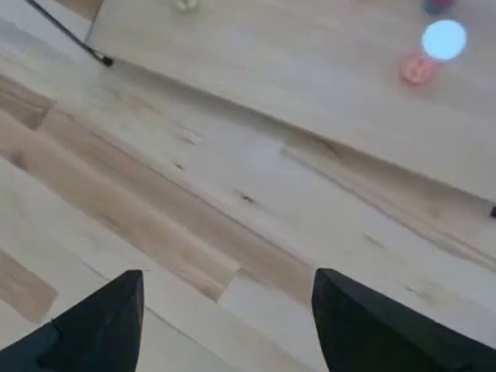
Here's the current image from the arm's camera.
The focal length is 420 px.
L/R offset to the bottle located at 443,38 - Right: 6.2 inches
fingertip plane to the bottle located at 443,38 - 8.1 inches
